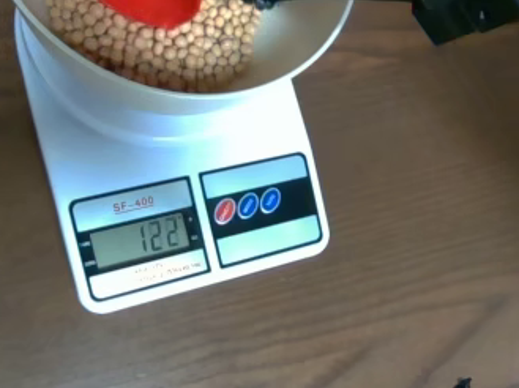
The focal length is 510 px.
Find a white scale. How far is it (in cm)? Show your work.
Location: (191, 210)
Opposite edges: (45, 167), (296, 105)
Size in pixels = √((296 − 45)² + (167 − 105)²) = 259 px
Physical size ≈ 14.9 cm
Distance from the camera = focal length × physical size ÷ size in pixels = 510 × 14.9 ÷ 259 = 29.3 cm
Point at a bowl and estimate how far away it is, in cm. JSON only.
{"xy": [303, 22], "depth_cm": 25.0}
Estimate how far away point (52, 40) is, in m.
0.193
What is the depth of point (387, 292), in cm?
33.2
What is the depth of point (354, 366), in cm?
32.0
